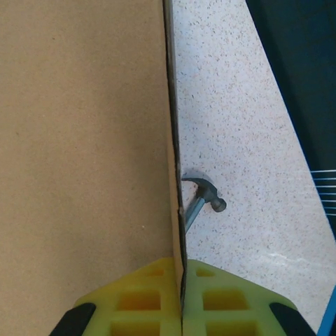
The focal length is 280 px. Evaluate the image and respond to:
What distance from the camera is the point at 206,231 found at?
32.8cm

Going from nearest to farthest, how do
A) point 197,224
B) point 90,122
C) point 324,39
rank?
point 90,122 < point 197,224 < point 324,39

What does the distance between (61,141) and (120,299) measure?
11.3cm

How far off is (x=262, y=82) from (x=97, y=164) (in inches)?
13.85

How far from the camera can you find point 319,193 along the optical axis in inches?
21.29

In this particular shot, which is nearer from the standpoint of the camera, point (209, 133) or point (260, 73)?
point (209, 133)

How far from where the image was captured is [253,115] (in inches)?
15.60

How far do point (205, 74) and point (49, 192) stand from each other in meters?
0.248

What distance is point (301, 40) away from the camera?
400mm

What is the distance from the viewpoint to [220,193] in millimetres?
346

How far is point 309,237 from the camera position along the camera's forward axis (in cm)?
48.8

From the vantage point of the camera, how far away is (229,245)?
13.84 inches

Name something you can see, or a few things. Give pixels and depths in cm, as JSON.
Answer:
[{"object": "hammer", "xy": [203, 199], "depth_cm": 31.0}]

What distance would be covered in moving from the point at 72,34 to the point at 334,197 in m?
0.547

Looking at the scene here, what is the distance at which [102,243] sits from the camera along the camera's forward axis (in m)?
0.140

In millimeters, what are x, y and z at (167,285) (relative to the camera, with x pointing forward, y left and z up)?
(71, 0, -31)

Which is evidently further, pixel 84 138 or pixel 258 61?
pixel 258 61

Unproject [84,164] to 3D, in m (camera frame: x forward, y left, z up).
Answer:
(0.148, 0.045, 0.002)
